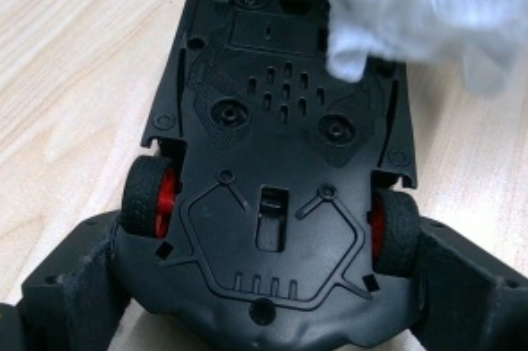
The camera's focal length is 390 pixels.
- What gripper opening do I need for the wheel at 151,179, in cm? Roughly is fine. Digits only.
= 1
